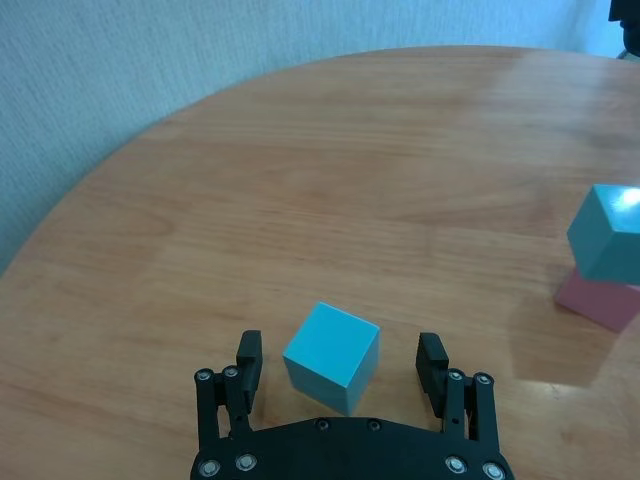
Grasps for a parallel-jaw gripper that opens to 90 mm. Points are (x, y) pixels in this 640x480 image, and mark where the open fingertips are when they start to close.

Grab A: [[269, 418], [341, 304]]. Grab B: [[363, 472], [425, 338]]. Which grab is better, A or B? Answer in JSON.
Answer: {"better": "A", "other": "slips"}

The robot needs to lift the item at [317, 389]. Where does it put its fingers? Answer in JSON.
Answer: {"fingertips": [[286, 344], [389, 395]]}

